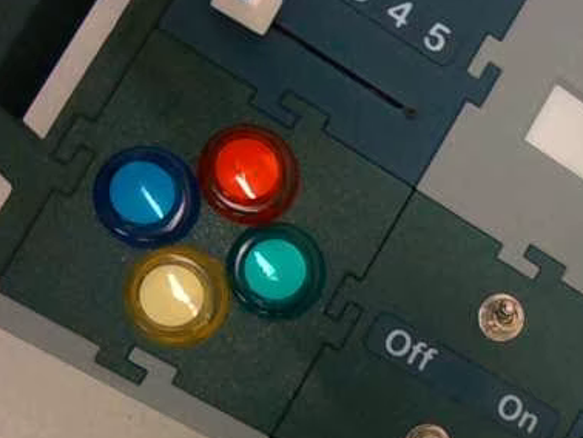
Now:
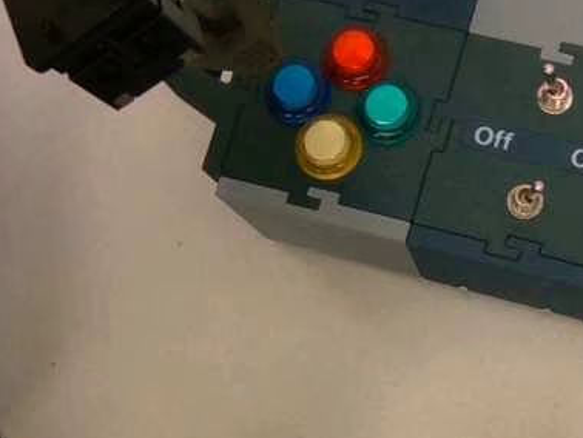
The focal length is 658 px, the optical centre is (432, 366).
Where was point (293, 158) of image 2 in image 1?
[118, 298]
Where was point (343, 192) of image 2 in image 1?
[183, 368]
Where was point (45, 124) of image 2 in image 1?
out of view
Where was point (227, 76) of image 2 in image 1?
[40, 125]
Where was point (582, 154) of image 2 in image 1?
[512, 403]
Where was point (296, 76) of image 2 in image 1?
[151, 176]
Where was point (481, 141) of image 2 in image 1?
[393, 349]
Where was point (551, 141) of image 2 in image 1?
[480, 374]
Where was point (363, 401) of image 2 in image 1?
out of view
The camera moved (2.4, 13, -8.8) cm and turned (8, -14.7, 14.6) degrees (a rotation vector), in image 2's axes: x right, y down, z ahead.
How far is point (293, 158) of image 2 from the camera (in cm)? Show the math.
Match in image 1: (118, 298)
Lens distortion: small
Corrected for the turn = (118, 298) rotated by (-8, 14.7, -14.6) degrees = (309, 446)
Shift in y = 446 - 158 = 288 px
Pixels from centre = 446 - 366 = 80 px
Depth = (focal length * move down - pixels from centre * move ahead) / shift = (658 * 13 - 80 * (-8.8)) / 288 = (8554 - (-704)) / 288 = 9258 / 288 = 32.1 cm
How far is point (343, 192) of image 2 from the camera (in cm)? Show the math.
Match in image 1: (183, 368)
Lens distortion: small
Corrected for the turn = (183, 368) rotated by (-8, 14.7, -14.6) degrees = (378, 497)
Shift in y = 497 - 192 = 305 px
Pixels from centre = 497 - 366 = 131 px
Depth = (focal length * move down - pixels from centre * move ahead) / shift = (658 * 13 - 131 * (-8.8)) / 305 = (8554 - (-1152.8)) / 305 = 9706.8 / 305 = 31.8 cm
